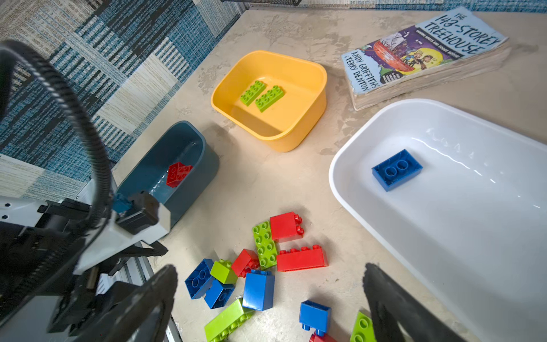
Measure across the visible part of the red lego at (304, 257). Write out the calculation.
Actual size ~ 6.7 cm
Opposite edges: (277, 261), (325, 255)
Size in the image = sqrt((325 - 277)**2 + (261 - 255)**2) = 48 px
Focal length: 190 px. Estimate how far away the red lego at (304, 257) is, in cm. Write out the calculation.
Distance = focal length * actual size / size in the image = 190 * 6.7 / 48 = 26.5 cm
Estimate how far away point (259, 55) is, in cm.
44.3
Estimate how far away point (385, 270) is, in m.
0.244
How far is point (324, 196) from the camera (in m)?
0.313
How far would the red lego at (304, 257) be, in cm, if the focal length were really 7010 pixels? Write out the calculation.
Distance = focal length * actual size / size in the image = 7010 * 6.7 / 48 = 978.5 cm
